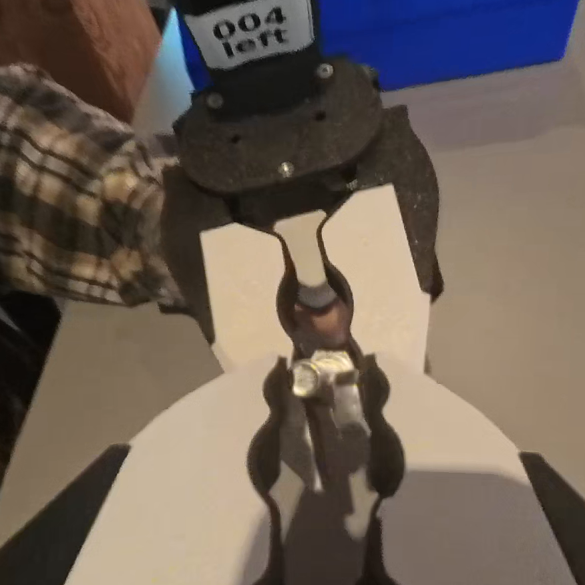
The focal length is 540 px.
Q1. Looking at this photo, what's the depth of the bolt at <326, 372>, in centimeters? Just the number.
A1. 14.6

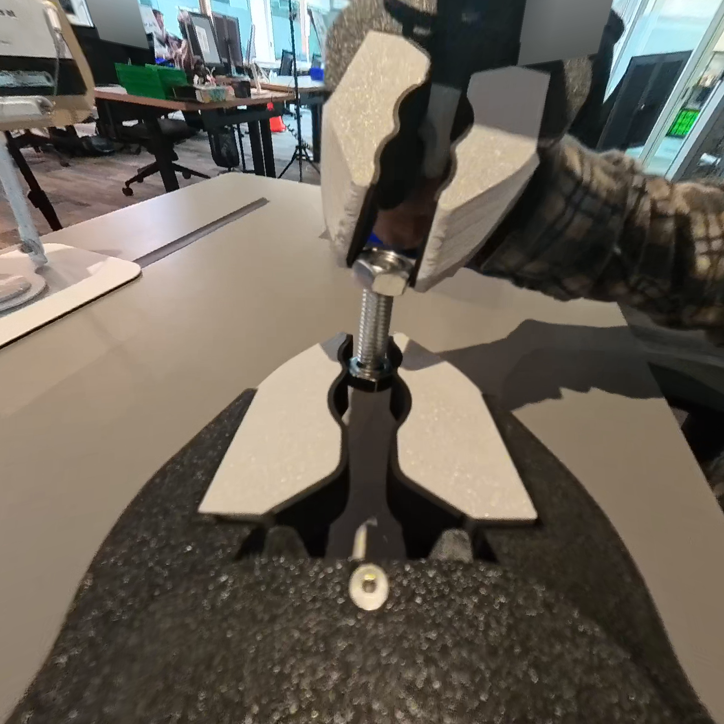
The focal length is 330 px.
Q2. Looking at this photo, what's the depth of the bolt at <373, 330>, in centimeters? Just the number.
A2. 10.7

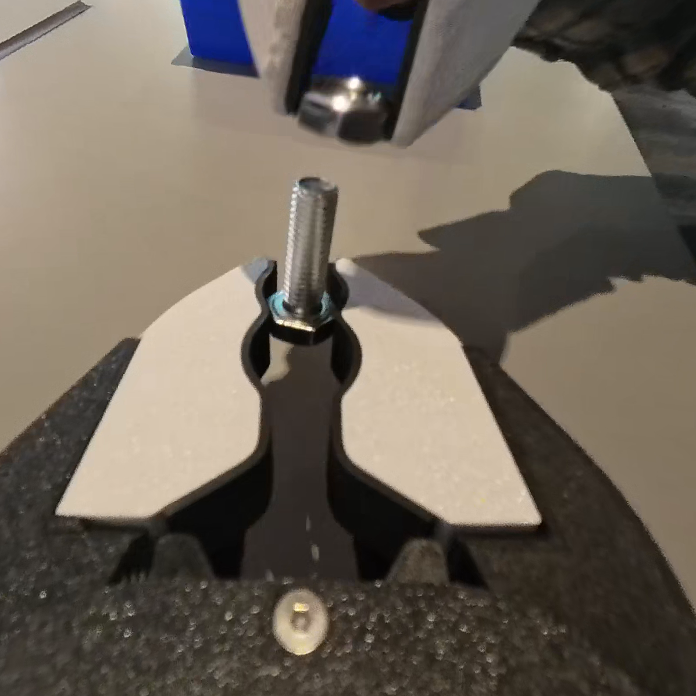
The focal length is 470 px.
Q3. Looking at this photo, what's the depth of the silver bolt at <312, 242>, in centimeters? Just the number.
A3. 9.7

